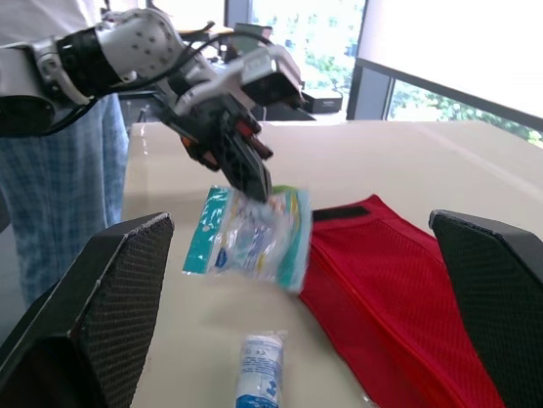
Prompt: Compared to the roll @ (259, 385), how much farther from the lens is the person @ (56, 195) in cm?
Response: About 51.9 cm

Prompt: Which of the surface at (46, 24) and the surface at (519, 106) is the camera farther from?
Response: The surface at (519, 106)

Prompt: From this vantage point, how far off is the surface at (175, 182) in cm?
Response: About 50.8 cm

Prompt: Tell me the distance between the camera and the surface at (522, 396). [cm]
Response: About 6.8 cm

